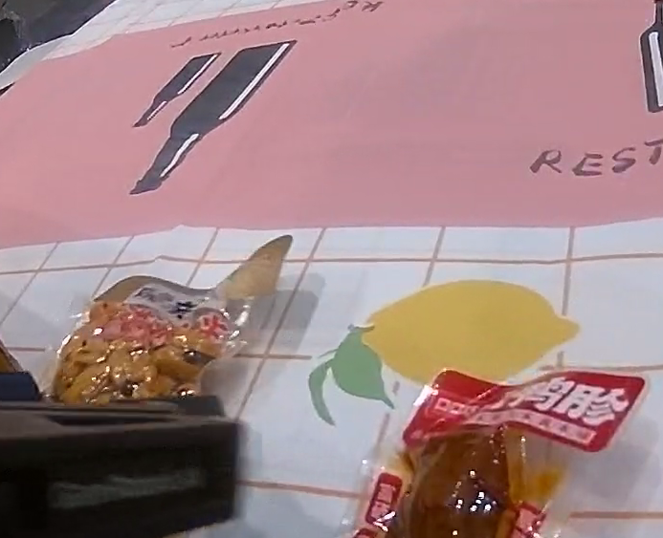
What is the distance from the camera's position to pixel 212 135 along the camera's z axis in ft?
1.255

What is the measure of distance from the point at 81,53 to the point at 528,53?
16.30 inches

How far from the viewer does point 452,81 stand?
1.185ft

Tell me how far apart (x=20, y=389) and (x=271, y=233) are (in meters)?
0.130

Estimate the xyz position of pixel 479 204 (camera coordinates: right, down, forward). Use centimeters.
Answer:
(5.6, -2.5, 27.2)

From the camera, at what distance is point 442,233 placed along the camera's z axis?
0.264m

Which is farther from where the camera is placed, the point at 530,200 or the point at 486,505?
the point at 530,200

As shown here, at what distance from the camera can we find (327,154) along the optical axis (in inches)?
13.01

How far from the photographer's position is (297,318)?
0.814ft

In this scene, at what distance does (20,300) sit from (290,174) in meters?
0.137

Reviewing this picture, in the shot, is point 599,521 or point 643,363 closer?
point 599,521

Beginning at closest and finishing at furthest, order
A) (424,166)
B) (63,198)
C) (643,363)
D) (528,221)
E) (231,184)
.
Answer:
1. (643,363)
2. (528,221)
3. (424,166)
4. (231,184)
5. (63,198)

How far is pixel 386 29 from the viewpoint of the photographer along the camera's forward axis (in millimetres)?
442

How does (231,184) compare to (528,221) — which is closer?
(528,221)

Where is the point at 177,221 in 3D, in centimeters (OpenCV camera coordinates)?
(-7.0, -2.3, 32.2)

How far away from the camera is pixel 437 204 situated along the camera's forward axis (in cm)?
28.0

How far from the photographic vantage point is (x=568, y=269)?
0.759 feet

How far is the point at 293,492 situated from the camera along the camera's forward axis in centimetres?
19.2

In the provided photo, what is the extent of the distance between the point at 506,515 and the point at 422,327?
104 millimetres

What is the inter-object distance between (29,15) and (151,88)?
92.35 inches

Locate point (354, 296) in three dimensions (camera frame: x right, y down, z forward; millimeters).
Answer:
(8, 10, 249)

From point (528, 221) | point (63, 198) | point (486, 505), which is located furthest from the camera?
point (63, 198)

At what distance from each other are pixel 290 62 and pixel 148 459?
0.367m
